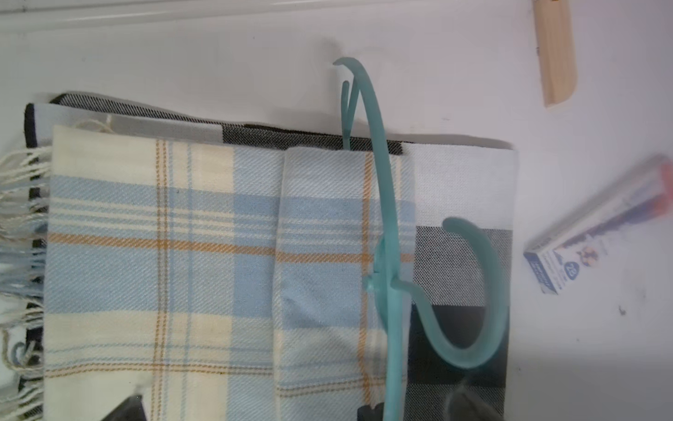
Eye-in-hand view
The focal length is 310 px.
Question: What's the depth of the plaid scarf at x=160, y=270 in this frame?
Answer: approximately 24.5 centimetres

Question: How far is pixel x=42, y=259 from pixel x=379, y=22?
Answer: approximately 37.8 centimetres

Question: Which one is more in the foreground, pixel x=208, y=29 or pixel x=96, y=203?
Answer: pixel x=96, y=203

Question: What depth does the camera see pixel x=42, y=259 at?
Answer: approximately 24.2 centimetres

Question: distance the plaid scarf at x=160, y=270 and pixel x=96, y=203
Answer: approximately 7.0 centimetres

